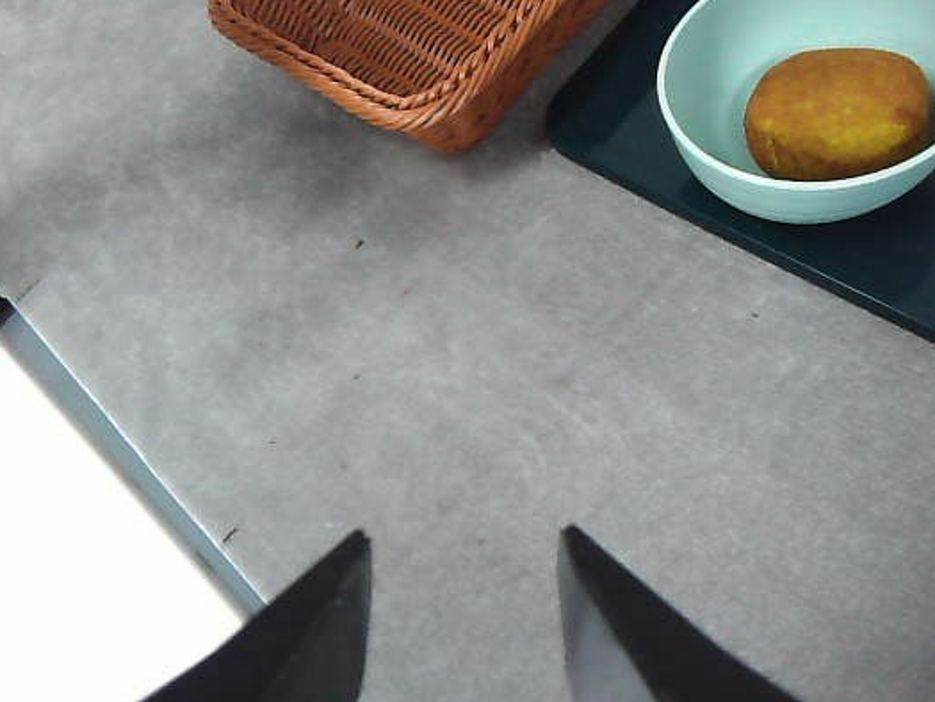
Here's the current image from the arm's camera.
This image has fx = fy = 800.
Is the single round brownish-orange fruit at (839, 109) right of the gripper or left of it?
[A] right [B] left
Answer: A
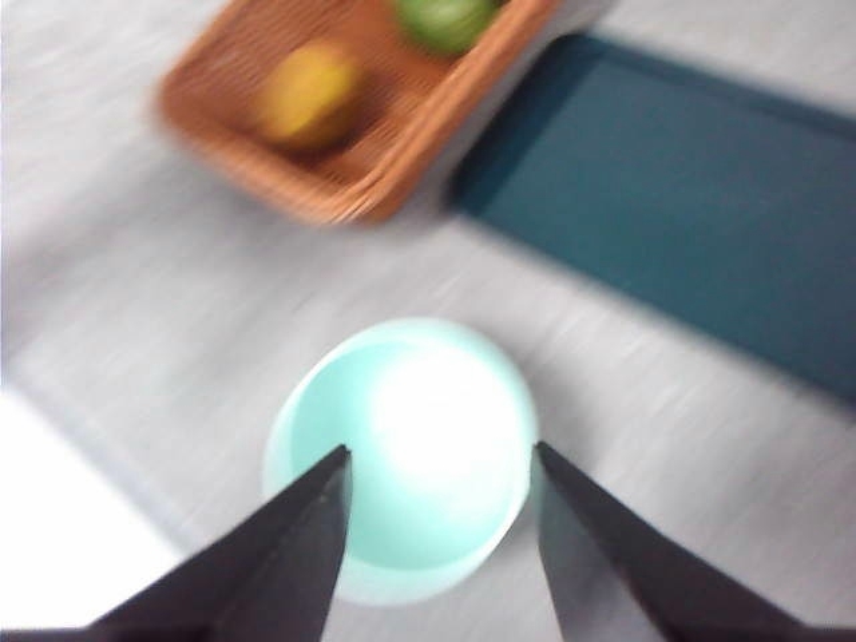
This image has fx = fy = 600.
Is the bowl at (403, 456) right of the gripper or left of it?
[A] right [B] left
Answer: B
